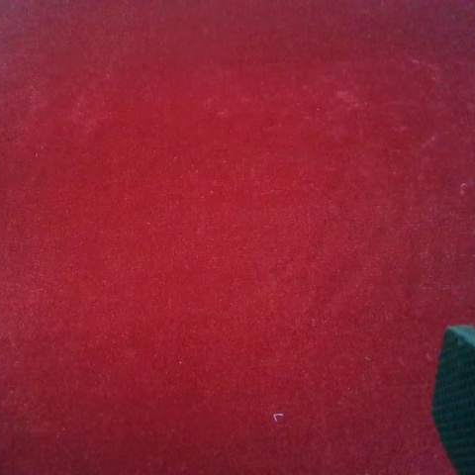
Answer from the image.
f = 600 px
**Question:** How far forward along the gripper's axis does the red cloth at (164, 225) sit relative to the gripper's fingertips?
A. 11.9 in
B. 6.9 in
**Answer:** A. 11.9 in

